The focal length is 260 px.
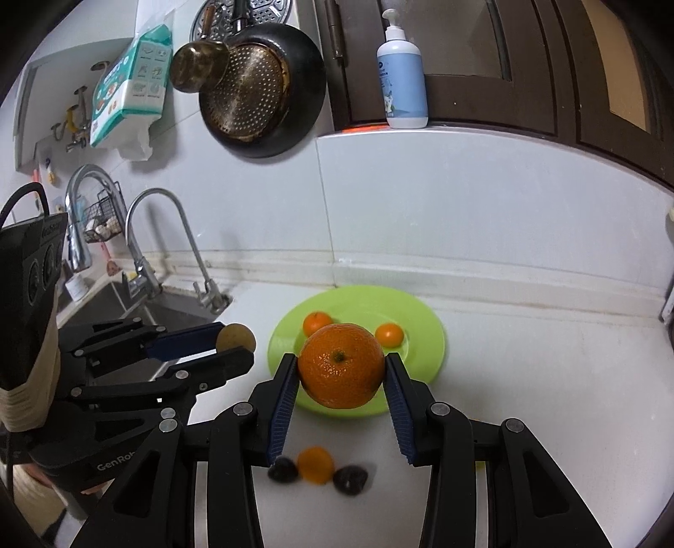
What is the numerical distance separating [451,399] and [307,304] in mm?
241

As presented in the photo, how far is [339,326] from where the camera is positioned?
0.119 metres

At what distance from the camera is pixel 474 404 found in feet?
0.766

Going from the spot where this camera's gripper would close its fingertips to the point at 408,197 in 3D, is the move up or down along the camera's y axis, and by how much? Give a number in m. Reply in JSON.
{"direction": "up", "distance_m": 0.164}

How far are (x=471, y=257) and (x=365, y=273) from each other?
169mm

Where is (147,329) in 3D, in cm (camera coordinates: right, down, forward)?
(-12.6, 2.6, 13.5)

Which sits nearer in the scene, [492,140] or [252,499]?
[252,499]

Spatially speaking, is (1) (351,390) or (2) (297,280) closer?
(1) (351,390)

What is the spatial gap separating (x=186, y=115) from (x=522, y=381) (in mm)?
681

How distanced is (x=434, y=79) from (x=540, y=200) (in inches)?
9.14

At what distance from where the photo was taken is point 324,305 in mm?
385

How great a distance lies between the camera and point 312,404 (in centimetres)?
24.8

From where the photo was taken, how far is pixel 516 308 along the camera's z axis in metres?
0.338

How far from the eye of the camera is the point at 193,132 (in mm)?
368

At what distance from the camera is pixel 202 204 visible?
463mm

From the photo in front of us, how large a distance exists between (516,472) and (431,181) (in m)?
0.337

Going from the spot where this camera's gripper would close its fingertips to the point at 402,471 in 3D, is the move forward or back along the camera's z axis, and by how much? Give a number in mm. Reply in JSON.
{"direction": "forward", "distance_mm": 61}

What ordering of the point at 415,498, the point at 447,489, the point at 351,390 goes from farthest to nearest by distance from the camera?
the point at 415,498 → the point at 351,390 → the point at 447,489

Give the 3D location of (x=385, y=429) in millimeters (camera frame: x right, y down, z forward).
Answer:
(45, 140, 231)

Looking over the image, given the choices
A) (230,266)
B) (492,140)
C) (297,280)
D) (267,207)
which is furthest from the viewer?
(230,266)

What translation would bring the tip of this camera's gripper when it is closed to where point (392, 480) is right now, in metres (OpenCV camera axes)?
(0.046, 0.135, 0.055)

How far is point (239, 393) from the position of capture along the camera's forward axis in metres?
0.287

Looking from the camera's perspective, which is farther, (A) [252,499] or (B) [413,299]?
(B) [413,299]

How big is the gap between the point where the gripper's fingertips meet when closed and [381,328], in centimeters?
18.9

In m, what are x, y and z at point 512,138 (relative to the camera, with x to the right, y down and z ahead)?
(0.219, -0.194, 0.236)

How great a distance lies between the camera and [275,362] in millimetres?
300

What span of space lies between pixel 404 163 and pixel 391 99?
93 millimetres
